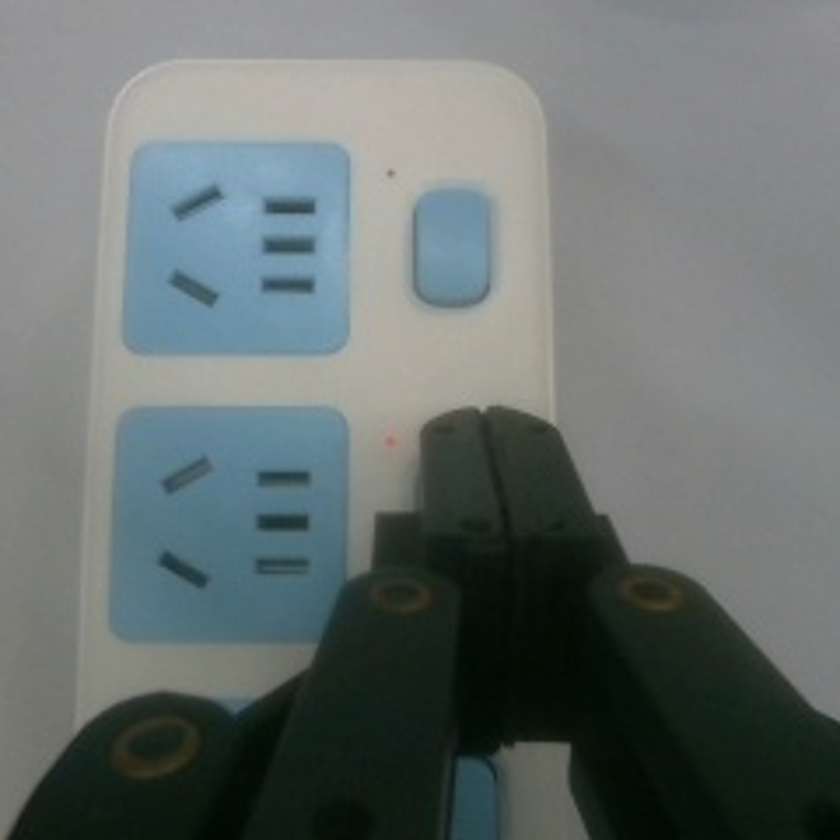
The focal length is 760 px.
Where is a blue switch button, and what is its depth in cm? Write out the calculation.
Pixel: (456, 218)
Edge pixels: (453, 190), (453, 306)
Size in pixels = 306 - 190 = 116 px
True size ≈ 1.8 cm
Distance = focal length * true size / size in pixels = 760 * 1.8 / 116 = 11.8 cm
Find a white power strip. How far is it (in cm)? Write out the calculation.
Pixel: (327, 246)
Edge pixels: (92, 392), (551, 392)
Size in pixels = 551 - 92 = 459 px
True size ≈ 6.9 cm
Distance = focal length * true size / size in pixels = 760 * 6.9 / 459 = 11.4 cm
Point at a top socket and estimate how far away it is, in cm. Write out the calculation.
Pixel: (239, 204)
Edge pixels: (127, 248), (344, 248)
Size in pixels = 344 - 127 = 217 px
True size ≈ 3.3 cm
Distance = focal length * true size / size in pixels = 760 * 3.3 / 217 = 11.6 cm
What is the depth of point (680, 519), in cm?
14.3
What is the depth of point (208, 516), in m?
0.11
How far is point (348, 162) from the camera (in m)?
0.12
